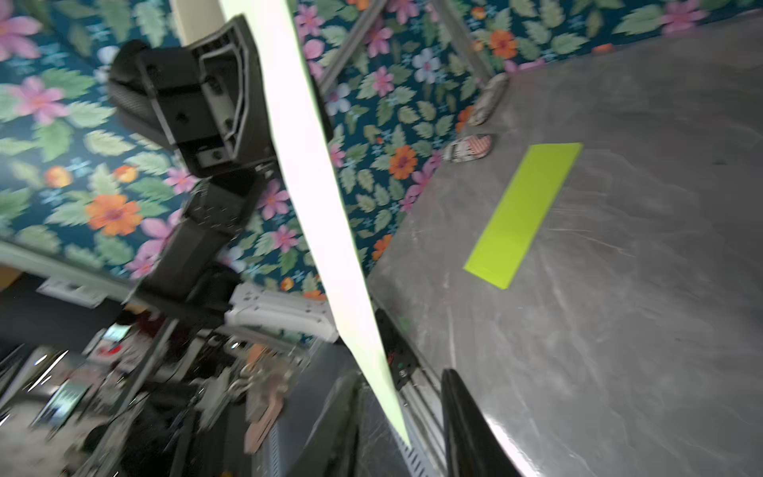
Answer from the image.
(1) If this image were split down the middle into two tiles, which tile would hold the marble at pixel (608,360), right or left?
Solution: right
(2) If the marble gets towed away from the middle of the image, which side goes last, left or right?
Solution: left
